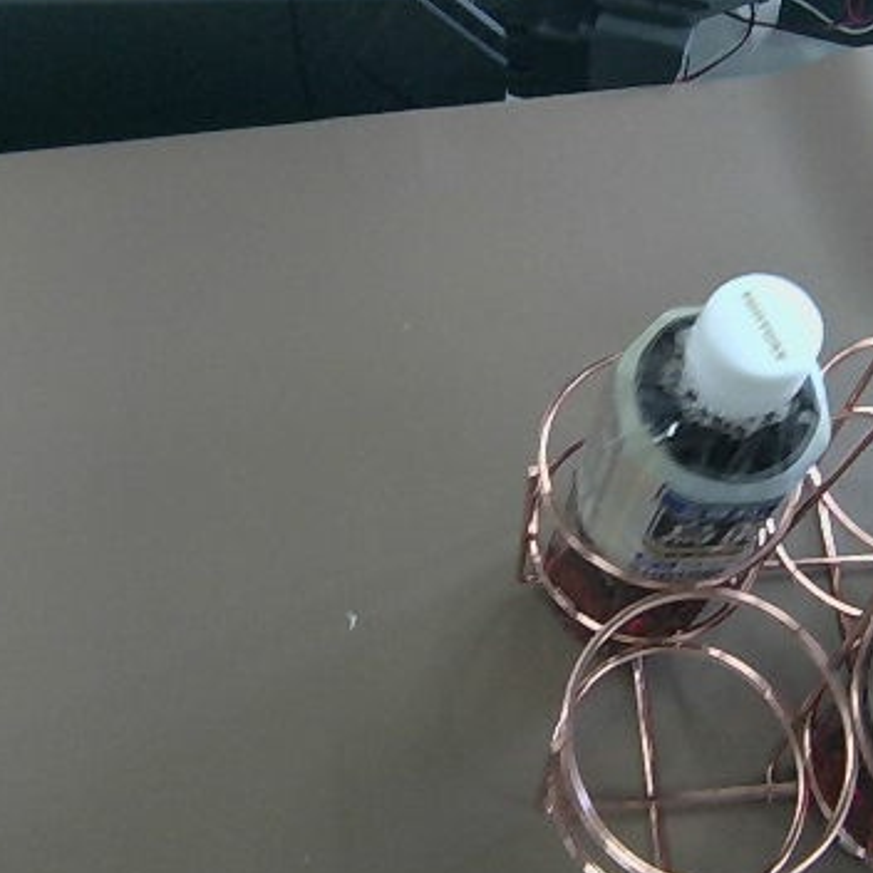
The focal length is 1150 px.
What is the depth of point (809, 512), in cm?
49.7
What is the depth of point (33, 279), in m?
0.528
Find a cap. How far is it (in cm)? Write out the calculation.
Pixel: (755, 338)
Endpoints: (707, 407), (796, 285)
Size in pixels = √((796 - 707)² + (407 - 285)²) = 151 px
Actual size ≈ 3.8 cm
Depth = focal length × actual size / size in pixels = 1150 × 3.8 / 151 = 28.9 cm
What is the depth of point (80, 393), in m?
0.502
